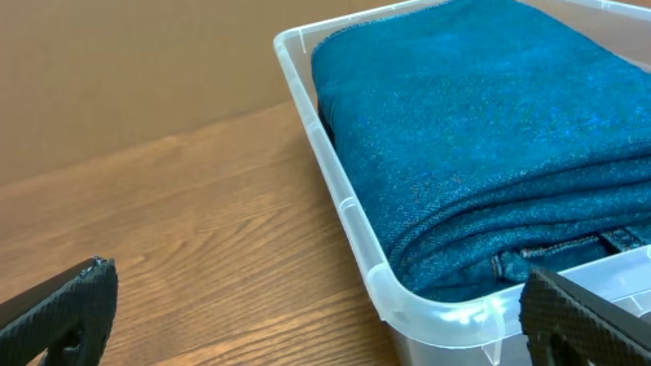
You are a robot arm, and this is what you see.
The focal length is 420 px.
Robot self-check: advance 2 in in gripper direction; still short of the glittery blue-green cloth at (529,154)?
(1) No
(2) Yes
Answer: (2)
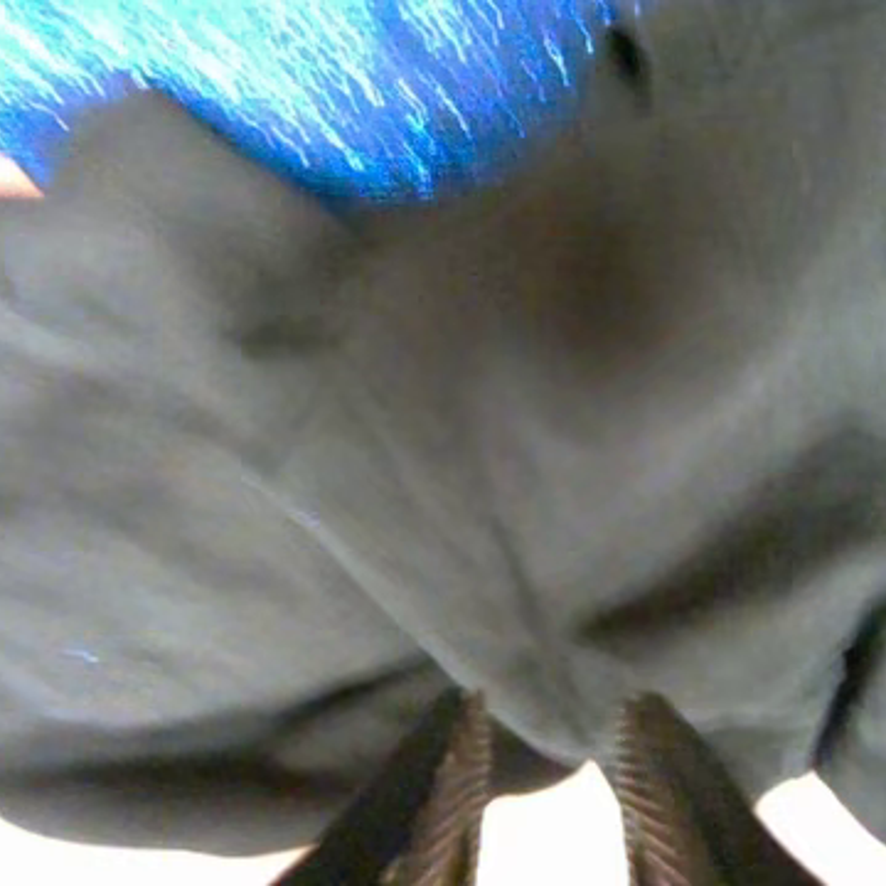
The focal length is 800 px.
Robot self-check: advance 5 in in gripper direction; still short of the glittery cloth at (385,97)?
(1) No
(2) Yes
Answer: (1)
